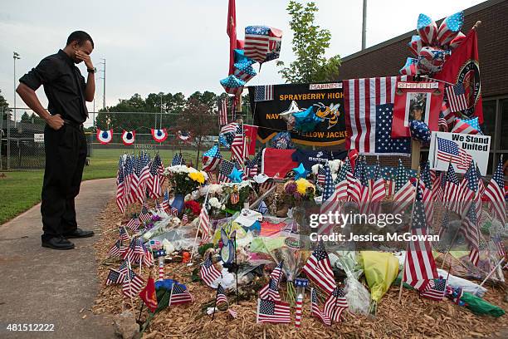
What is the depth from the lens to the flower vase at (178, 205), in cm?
564.5
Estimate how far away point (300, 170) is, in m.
6.297
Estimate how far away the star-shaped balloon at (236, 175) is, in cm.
599.2
